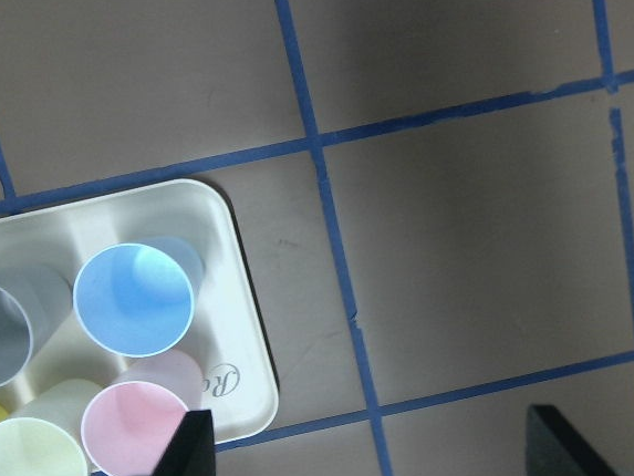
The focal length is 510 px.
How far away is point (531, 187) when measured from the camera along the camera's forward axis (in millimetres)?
415

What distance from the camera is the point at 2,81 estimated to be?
0.39 meters

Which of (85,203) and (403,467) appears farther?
(403,467)

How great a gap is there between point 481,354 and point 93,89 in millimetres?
382

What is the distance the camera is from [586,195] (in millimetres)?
418

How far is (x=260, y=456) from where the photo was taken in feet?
1.48

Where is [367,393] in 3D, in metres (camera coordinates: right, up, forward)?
(0.044, -0.135, 0.444)

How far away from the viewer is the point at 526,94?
0.40m

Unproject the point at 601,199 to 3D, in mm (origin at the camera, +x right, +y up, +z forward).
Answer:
(235, 32, 419)

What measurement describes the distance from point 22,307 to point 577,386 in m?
0.44

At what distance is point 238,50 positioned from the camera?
0.39 metres

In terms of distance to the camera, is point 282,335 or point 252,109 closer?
point 252,109

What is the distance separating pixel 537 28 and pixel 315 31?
172mm

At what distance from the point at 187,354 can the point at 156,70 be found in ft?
0.75

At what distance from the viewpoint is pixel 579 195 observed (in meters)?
0.42

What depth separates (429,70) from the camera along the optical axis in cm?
39.7

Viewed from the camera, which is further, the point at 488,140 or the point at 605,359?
the point at 605,359

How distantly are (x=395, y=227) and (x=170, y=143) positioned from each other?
7.50 inches

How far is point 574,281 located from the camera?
1.414 ft

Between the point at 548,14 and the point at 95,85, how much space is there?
1.153ft

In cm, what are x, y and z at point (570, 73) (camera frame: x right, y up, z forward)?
(20.0, 13.0, 40.0)
